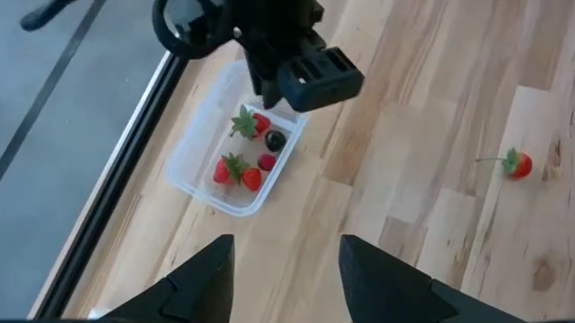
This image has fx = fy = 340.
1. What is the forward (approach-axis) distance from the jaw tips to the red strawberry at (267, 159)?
31.0 cm
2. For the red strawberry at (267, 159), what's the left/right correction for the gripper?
0.5 cm to the left
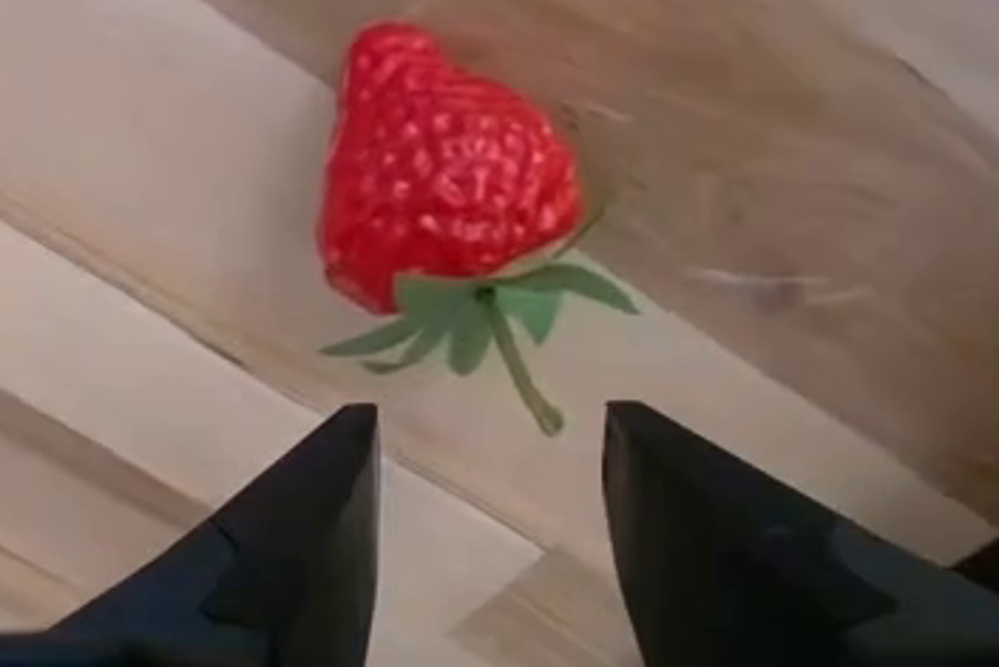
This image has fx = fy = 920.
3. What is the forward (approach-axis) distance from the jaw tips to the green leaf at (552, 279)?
2.7 cm
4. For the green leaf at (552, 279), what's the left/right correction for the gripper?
0.9 cm to the right
